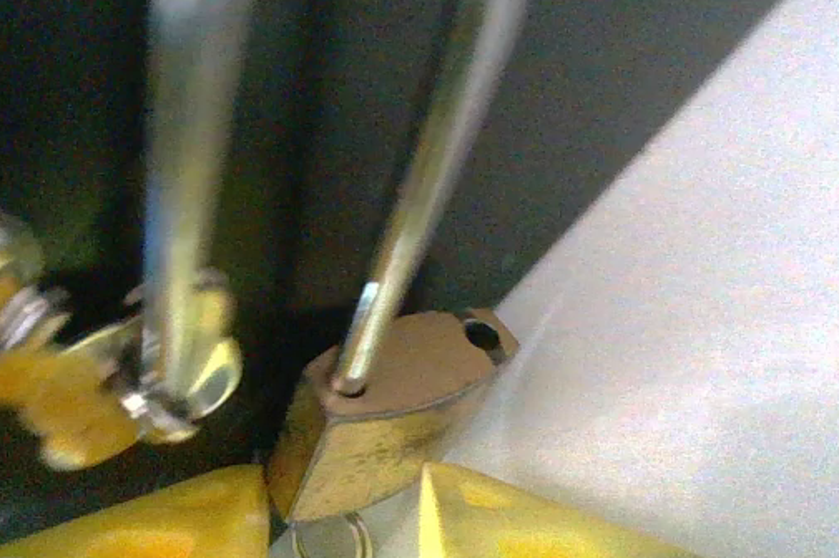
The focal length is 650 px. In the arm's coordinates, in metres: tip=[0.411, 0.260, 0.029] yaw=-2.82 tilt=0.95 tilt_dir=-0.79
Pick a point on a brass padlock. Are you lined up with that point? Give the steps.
Brass padlock: at (348, 454)
Going straight down, the gripper lands at: (344, 497)
Offset right in the picture ~ 0.008 m
Offset up in the picture ~ 0.006 m
Picture right, in the arm's axes = (cos(yaw), sin(yaw)) = (cos(-2.82), sin(-2.82)) = (-0.949, -0.316)
Picture up, in the arm's axes = (-sin(yaw), cos(yaw)) = (0.316, -0.949)
Move = offset right * picture right + offset up * picture up = 0.008 * (-0.949, -0.316) + 0.006 * (0.316, -0.949) = (-0.006, -0.008) m
Goal = tip + move = (0.411, 0.260) + (-0.006, -0.008) = (0.405, 0.252) m
Distance to move = sqrt((-0.006)**2 + (-0.008)**2) = 0.010 m
Lined up (within 0.02 m)? 0.010 < 0.02, so yes
